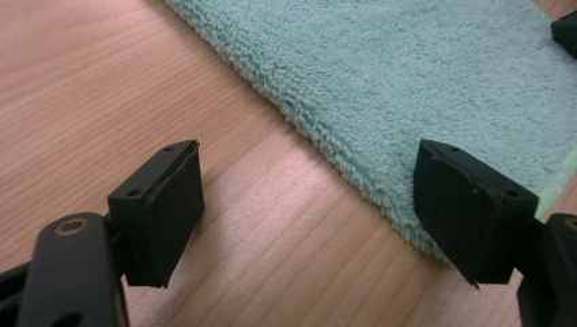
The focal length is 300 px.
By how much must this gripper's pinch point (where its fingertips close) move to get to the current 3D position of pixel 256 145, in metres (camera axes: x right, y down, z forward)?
(-0.022, -0.009, 0.001)

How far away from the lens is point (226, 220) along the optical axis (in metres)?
0.101

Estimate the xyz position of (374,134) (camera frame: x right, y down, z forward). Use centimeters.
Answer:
(2.8, -1.0, 9.7)

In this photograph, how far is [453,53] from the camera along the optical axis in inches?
4.61

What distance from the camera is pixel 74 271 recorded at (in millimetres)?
52

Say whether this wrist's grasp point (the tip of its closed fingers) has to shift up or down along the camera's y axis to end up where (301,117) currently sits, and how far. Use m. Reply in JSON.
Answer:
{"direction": "up", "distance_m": 0.017}

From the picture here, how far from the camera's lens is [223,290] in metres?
0.092

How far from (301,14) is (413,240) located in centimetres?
9.6

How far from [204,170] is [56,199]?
5.2 cm

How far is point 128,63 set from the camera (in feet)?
0.419

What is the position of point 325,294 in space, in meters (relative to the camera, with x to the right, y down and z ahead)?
(0.012, 0.041, 0.092)

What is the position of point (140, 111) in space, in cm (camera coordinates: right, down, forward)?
(-5.9, -2.1, 11.8)

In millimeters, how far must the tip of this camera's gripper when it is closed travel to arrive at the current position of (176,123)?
57

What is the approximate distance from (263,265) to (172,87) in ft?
0.265

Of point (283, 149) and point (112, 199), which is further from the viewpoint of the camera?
point (283, 149)

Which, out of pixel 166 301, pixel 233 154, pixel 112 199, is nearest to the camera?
pixel 112 199

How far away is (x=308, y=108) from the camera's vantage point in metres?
0.099

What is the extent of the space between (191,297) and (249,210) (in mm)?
32

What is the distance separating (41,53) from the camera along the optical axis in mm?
129

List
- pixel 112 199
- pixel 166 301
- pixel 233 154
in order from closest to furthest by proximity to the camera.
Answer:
pixel 112 199 → pixel 166 301 → pixel 233 154

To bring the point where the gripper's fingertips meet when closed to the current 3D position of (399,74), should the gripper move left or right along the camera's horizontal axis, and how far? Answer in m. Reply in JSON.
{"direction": "right", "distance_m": 0.031}

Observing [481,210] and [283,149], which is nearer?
[481,210]

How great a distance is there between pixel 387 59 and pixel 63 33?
14.3cm

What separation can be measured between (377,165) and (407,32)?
0.216ft

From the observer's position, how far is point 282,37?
11.2 centimetres

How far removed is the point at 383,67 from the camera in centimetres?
11.0

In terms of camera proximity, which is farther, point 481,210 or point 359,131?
point 359,131
